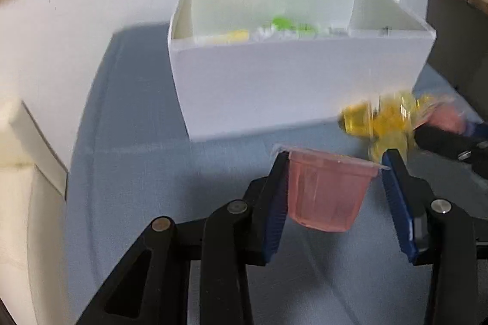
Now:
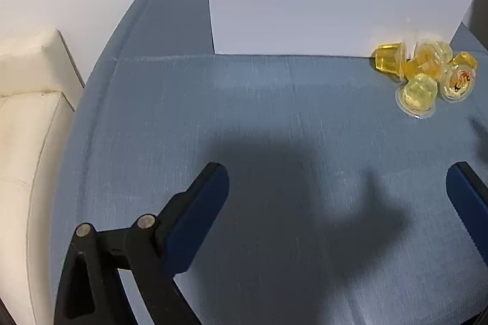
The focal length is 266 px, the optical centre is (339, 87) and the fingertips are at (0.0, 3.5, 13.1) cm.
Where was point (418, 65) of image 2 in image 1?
[386, 120]
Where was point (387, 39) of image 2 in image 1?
[352, 100]
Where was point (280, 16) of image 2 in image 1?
[248, 100]
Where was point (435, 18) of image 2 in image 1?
[395, 72]
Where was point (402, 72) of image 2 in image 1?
[371, 129]
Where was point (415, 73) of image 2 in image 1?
[384, 128]
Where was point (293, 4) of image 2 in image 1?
[259, 88]
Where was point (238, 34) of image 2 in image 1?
[210, 120]
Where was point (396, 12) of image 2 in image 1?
[358, 76]
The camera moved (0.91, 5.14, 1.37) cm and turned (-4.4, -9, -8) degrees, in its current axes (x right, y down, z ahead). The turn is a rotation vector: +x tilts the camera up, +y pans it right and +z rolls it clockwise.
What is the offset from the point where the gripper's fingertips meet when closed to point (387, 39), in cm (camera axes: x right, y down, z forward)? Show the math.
In image 1: (352, 100)
Lens distortion: small
Without the rotation = (352, 100) rotated by (4.4, 9, 8) degrees = (394, 84)
Disparity in y = 84 - 39 = 45 px
Pixels from centre = 84 - 87 = -3 px
Depth = (focal length * move down - pixels from centre * move ahead) / disparity = (266 * 5.14 - (-3) * 1.37) / 45 = (1367.24 - (-4.11)) / 45 = 1371.35 / 45 = 30.5 cm
Right of the camera: about 5.7 cm
Down from the camera: about -5.6 cm
Offset = (right, down, depth) - fingertips = (5.7, -5.6, 30.5) - (0.0, 3.5, 13.1) = (5.7, -9.1, 17.4) cm
Between the fingers? no
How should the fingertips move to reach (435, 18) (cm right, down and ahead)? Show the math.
In image 1: (395, 72)
Lens distortion: too large to triangulate
Estimated depth: about 28.3 cm
Right of the camera: about 11.1 cm
Down from the camera: about -7.9 cm
Offset = (right, down, depth) - fingertips = (11.1, -7.9, 28.3) - (0.0, 3.5, 13.1) = (11.1, -11.4, 15.2) cm
Between the fingers? no
